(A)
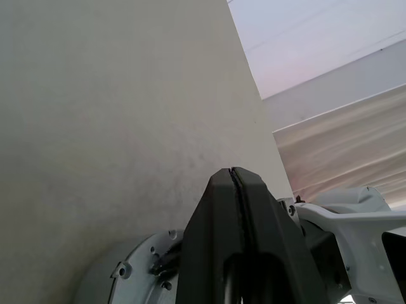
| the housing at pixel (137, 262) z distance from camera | 11.6 centimetres. |
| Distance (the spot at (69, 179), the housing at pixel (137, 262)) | 5.0 centimetres. |
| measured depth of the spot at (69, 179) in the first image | 11.5 centimetres. |
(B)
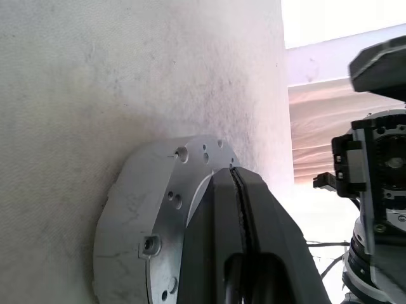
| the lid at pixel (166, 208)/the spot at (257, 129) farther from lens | The spot at (257, 129). |
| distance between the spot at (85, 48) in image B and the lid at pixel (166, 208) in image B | 6.3 centimetres. |
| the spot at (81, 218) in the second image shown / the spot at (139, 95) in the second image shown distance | 5.8 centimetres. |
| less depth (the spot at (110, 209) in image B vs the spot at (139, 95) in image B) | The spot at (110, 209) in image B. |
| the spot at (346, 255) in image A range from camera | 14.2 centimetres. |
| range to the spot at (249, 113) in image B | 26.8 centimetres. |
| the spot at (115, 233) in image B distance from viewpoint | 7.6 centimetres. |
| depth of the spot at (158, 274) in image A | 12.9 centimetres. |
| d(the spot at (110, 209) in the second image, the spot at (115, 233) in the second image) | 1.0 centimetres. |
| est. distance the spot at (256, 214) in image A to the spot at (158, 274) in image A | 8.7 centimetres. |
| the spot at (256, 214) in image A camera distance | 6.5 centimetres. |
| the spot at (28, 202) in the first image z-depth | 9.7 centimetres. |
